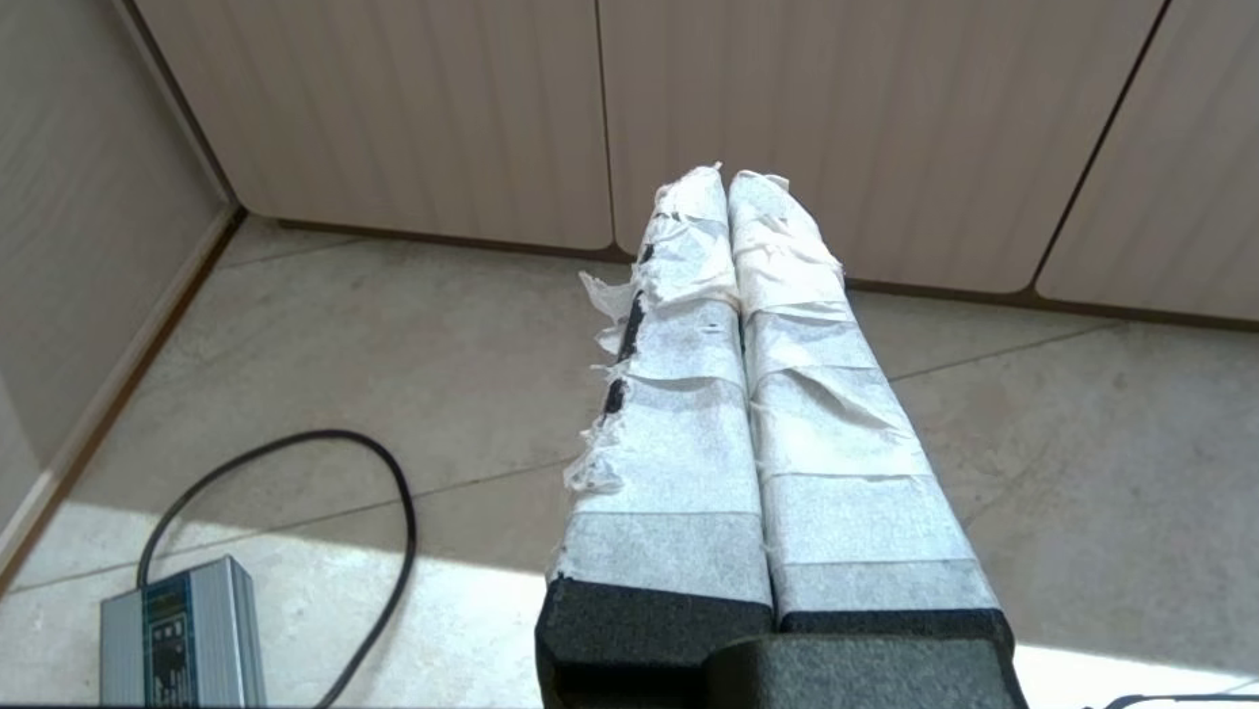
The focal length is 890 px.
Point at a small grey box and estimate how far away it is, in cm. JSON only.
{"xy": [178, 626], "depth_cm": 70.9}
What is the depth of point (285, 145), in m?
0.920
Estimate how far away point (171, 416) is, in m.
0.896
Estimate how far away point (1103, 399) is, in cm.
88.5
